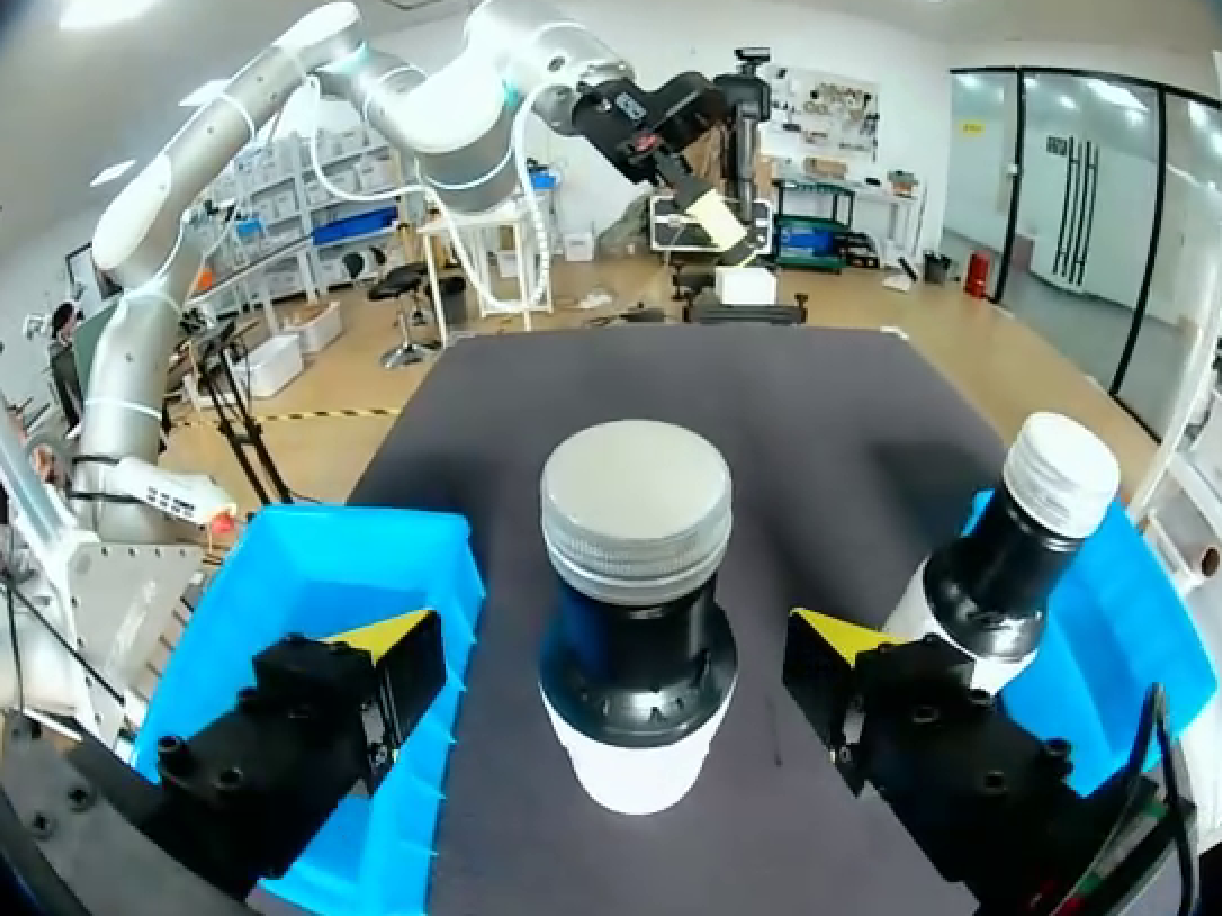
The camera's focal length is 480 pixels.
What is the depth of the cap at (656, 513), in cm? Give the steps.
True span ≈ 3.6 cm
Opposite edges: (543, 513), (730, 513)
Span in pixels = 730 − 543 = 187 px
Distance = focal length × true span / span in pixels = 480 × 3.6 / 187 = 9.2 cm
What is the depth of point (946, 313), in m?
2.913
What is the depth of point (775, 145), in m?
3.489
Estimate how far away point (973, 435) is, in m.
0.438
